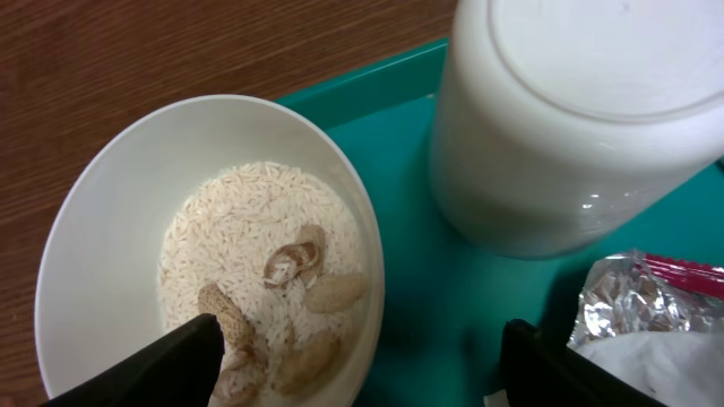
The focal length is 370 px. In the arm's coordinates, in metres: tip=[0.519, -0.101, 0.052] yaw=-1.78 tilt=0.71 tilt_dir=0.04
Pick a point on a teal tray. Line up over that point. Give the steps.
Teal tray: pixel (460, 288)
Where the gripper would land: (365, 331)
Gap right in the picture ≈ 0.028 m
Gap up in the picture ≈ 0.012 m
Picture right, in the arm's axes = (cos(yaw), sin(yaw)) = (cos(-1.78), sin(-1.78)) = (-0.208, -0.978)
Picture up, in the arm's axes = (-sin(yaw), cos(yaw)) = (0.978, -0.208)
Move = gap right × picture right + gap up × picture up = 0.028 × (-0.208, -0.978) + 0.012 × (0.978, -0.208) = (0.006, -0.030) m
New position = tip + move = (0.519, -0.101) + (0.006, -0.030) = (0.525, -0.131) m
Length of the move = √(0.006² + (-0.030)²) = 0.031 m
Already lined up (within 0.02 m)? 0.031 ≥ 0.02, so no
